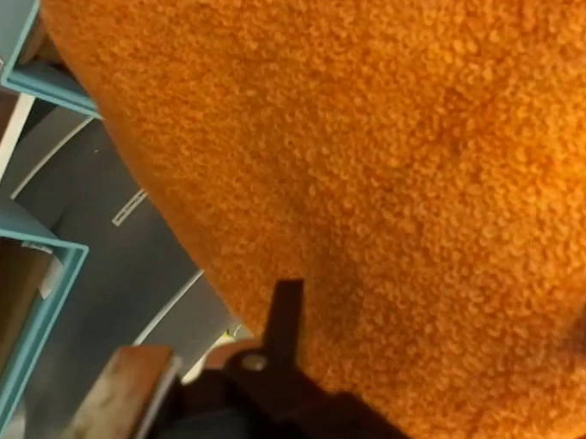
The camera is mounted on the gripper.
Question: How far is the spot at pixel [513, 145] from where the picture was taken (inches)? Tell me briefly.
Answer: The range from the camera to the spot at pixel [513, 145] is 5.5 in.

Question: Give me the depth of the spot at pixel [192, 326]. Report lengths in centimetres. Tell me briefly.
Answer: From the viewpoint of this photo, the spot at pixel [192, 326] is 57.0 cm away.

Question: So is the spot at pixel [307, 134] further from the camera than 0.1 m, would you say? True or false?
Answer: true

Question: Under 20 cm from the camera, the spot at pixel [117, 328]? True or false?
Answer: false

